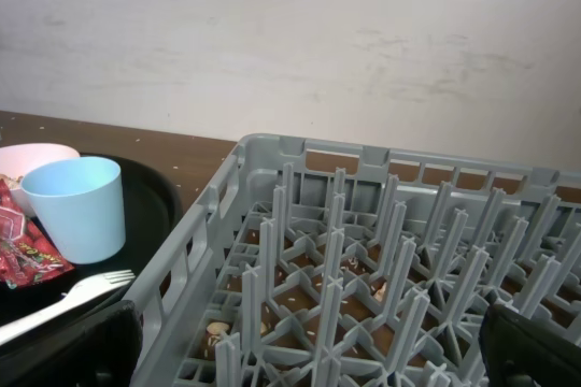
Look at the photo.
Which side of the frame should the arm head for if it wants to touch the red wrapper: right or left? Answer: left
Which vertical line of a 3x3 composition grid lies farther from the red wrapper: left or right? Answer: right
